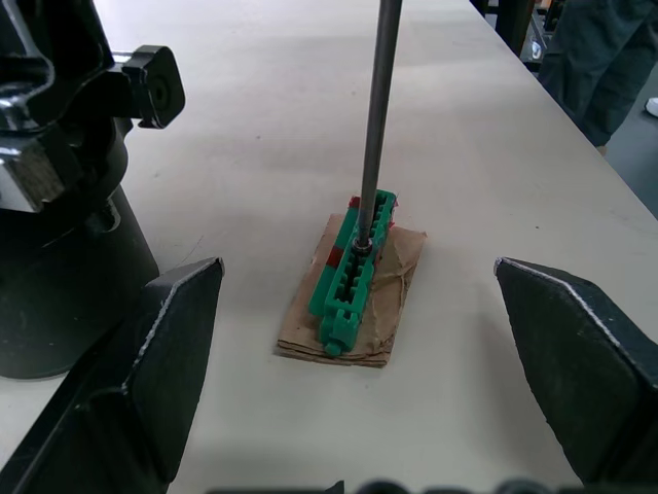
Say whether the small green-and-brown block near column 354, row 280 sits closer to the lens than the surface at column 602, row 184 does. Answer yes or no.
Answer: yes
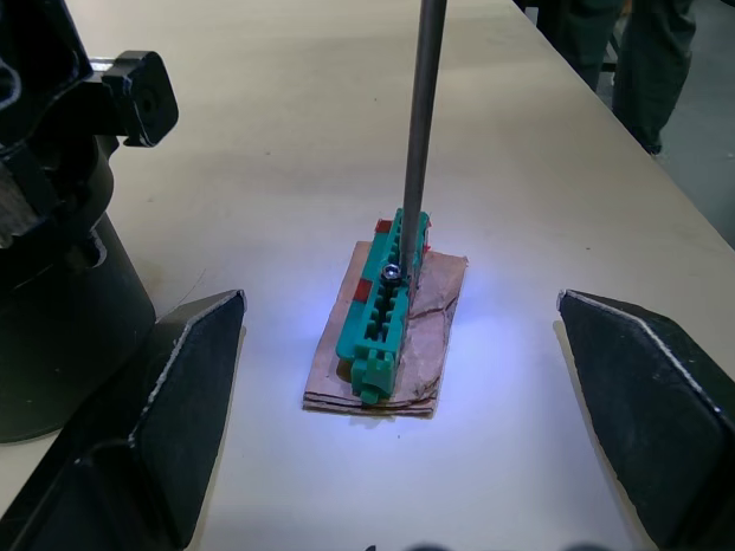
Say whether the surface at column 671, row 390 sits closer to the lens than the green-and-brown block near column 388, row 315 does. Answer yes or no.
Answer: yes
